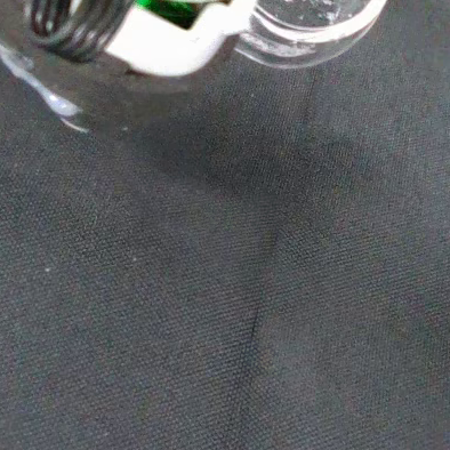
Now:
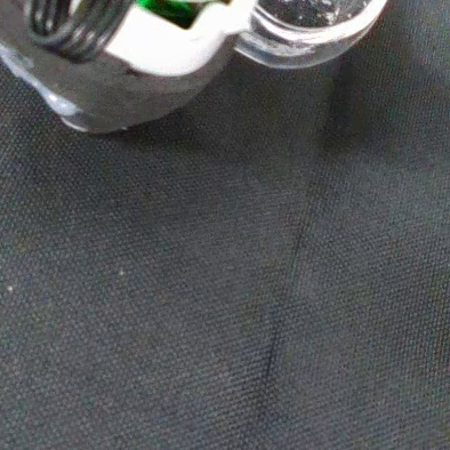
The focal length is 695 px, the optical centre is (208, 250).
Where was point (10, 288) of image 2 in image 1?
[47, 269]
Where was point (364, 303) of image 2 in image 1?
[329, 285]
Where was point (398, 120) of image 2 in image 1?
[357, 137]
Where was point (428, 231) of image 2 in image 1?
[381, 228]
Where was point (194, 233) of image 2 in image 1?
[192, 228]
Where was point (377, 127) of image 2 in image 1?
[340, 143]
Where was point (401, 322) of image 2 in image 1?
[358, 300]
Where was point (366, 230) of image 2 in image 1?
[330, 226]
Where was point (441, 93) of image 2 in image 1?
[393, 115]
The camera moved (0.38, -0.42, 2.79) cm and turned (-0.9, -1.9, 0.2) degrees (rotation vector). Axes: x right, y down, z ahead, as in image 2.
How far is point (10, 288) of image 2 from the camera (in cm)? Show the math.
Same point in image 1: (47, 269)
Lens distortion: small
Corrected for the turn = (47, 269) rotated by (0.9, 1.9, -0.2) degrees = (71, 258)
Parallax in x = 71 − 10 = 61 px
Pixels from centre = 71 − 208 = -137 px
Depth = (focal length × move right − pixels from centre × move ahead) / parallax = (695 × 0.38 − (-137) × 2.79) / 61 = (264.1 − (-382.23)) / 61 = 646.33 / 61 = 10.6 cm
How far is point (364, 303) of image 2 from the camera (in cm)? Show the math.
Same point in image 1: (329, 285)
Lens distortion: small
Corrected for the turn = (329, 285) rotated by (0.9, 1.9, -0.2) degrees = (353, 274)
Parallax in y = 274 − 303 = -29 px
Pixels from centre = 274 − 250 = 24 px
Depth = (focal length × move down − pixels from centre × move ahead) / parallax = (695 × (-0.42) − 24 × 2.79) / (-29) = (-291.9 − 66.96) / (-29) = -358.86 / (-29) = 12.4 cm
